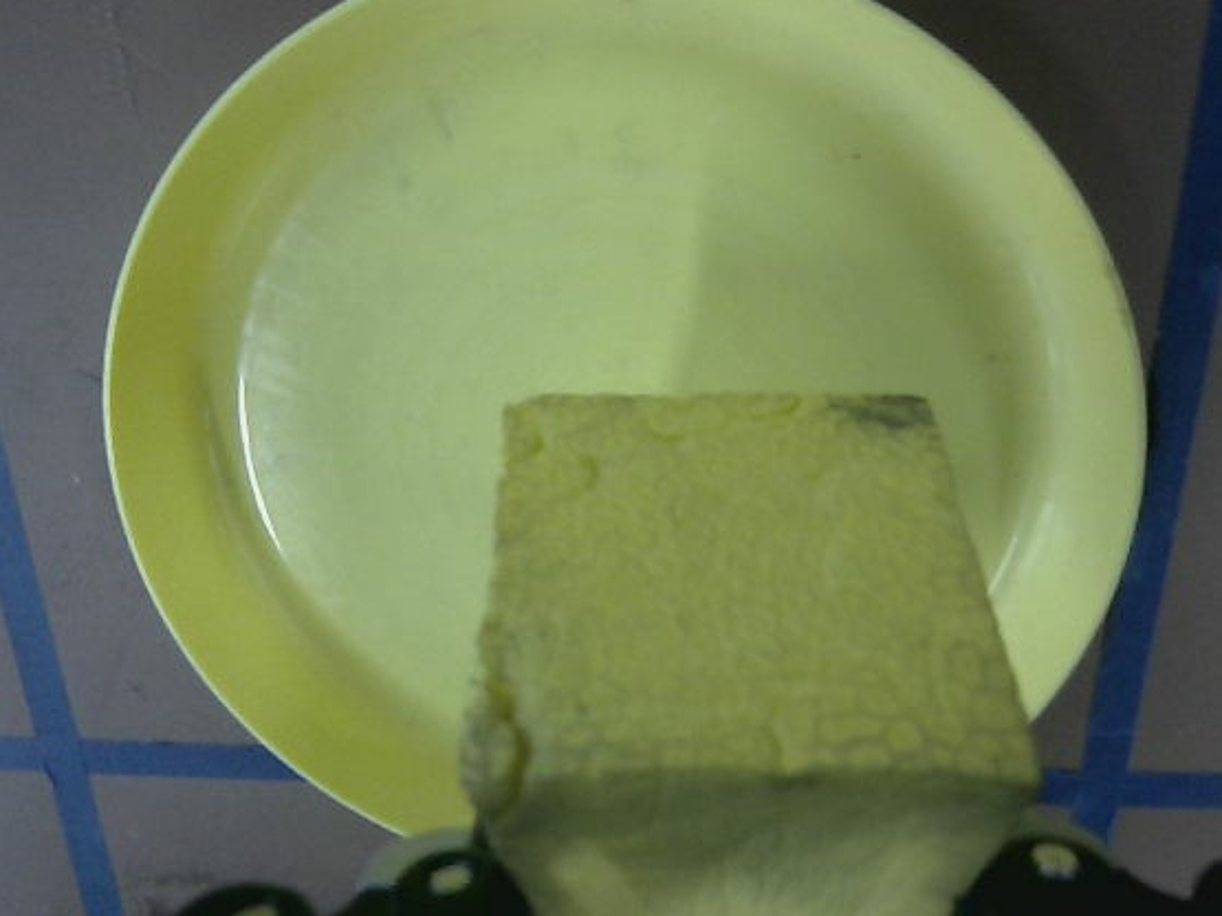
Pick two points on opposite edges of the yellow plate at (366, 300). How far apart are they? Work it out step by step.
Real span ≈ 17.8 cm
Edge pixels: (109, 453), (1114, 270)
Apparent span = √((1114 − 109)² + (453 − 270)²) = 1022 px
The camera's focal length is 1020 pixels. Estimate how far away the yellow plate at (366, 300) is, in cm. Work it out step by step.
Distance = focal length × real span ÷ apparent span = 1020 × 17.8 ÷ 1022 = 17.8 cm
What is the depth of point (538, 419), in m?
0.128
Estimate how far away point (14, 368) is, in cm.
20.2
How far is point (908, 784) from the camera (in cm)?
10.3
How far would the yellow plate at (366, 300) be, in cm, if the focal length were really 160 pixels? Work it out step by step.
Distance = focal length × real span ÷ apparent span = 160 × 17.8 ÷ 1022 = 2.8 cm
